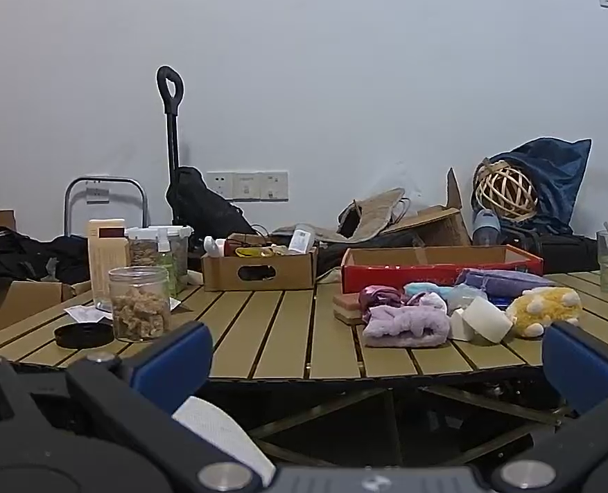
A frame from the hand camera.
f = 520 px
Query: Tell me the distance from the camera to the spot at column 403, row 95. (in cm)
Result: 154cm.
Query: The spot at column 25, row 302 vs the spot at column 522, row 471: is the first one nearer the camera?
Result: no
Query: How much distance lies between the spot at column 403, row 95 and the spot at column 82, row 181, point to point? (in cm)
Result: 108cm
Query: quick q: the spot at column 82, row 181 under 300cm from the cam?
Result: yes
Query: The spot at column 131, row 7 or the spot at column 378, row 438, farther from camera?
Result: It's the spot at column 131, row 7.
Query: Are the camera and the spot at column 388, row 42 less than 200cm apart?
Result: yes
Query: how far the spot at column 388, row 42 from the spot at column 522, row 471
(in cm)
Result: 163cm or so.
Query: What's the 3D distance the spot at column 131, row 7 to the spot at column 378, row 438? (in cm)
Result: Just about 152cm.
